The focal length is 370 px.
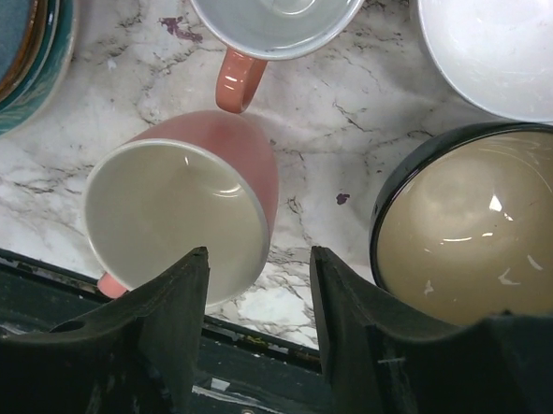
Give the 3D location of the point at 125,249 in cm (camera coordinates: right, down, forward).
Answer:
(-7.1, 2.0, 17.2)

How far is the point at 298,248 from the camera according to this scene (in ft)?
0.894

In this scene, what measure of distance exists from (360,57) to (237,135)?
9.5 centimetres

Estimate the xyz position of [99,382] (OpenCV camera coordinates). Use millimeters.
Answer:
(-29, 29, 59)

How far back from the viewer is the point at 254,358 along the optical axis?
329 millimetres

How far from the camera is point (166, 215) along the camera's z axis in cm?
20.4

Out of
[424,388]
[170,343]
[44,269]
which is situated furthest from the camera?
[44,269]

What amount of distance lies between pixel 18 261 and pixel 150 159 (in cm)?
21.4

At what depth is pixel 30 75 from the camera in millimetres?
191

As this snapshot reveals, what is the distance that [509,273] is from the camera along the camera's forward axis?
0.216m

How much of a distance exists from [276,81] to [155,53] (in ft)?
0.248

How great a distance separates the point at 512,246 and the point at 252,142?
0.546 feet

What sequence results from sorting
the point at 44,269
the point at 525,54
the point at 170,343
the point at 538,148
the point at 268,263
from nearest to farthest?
the point at 170,343 → the point at 538,148 → the point at 525,54 → the point at 268,263 → the point at 44,269

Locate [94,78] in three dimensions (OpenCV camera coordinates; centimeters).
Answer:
(-11.6, -8.2, 23.2)

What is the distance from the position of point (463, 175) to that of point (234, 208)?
151mm

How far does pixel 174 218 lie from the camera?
0.686ft

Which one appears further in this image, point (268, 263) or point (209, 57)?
point (268, 263)

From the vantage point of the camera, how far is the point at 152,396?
0.082 m

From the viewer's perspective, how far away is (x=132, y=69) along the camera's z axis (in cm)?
22.7

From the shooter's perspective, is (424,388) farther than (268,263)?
No

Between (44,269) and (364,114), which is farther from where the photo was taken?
(44,269)

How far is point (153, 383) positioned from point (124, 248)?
10.1cm

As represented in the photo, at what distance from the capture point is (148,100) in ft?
0.770
